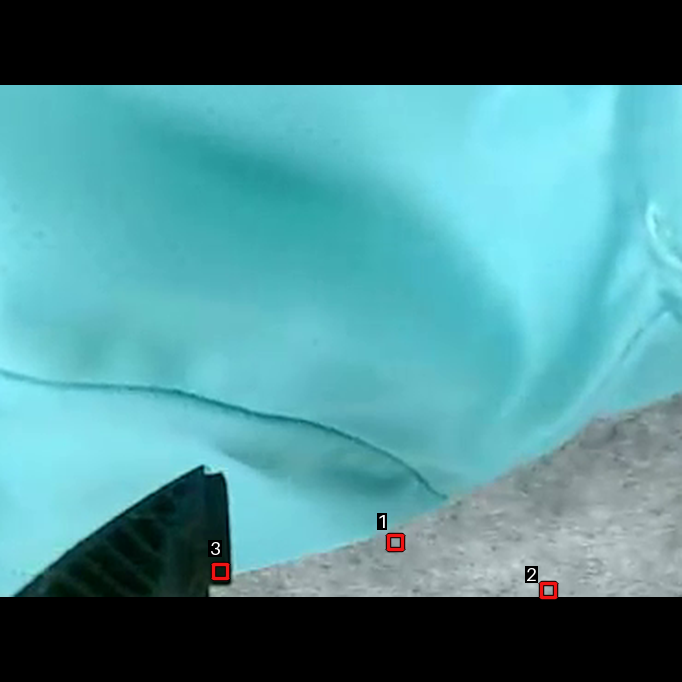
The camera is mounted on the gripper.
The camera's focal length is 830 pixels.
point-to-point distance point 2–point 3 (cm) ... 9.0
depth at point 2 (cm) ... 18.5
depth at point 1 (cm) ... 17.6
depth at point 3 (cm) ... 12.4
